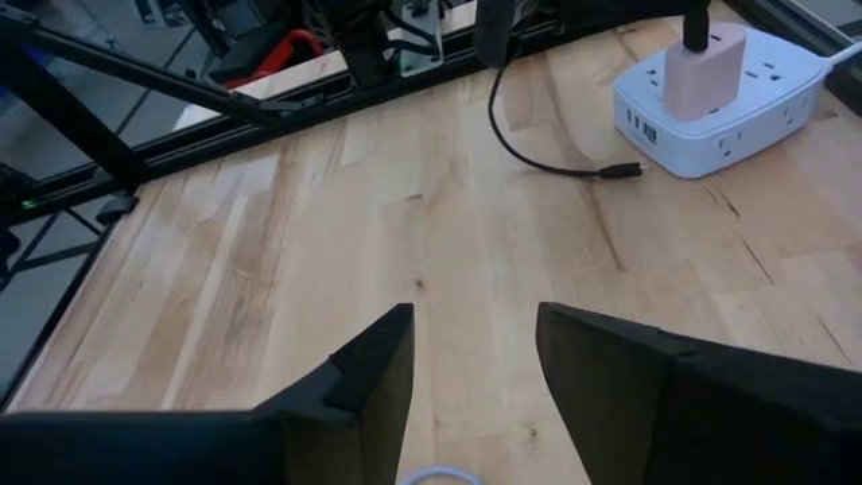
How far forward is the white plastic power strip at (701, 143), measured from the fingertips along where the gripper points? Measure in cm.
19
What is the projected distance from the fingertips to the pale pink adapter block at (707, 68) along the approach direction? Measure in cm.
19
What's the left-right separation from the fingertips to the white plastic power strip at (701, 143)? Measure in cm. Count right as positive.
16
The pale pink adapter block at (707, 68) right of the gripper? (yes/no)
Yes.
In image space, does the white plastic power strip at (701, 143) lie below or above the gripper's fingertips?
Above.
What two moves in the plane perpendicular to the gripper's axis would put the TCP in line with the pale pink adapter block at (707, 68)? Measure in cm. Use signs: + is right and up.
(16, 6)
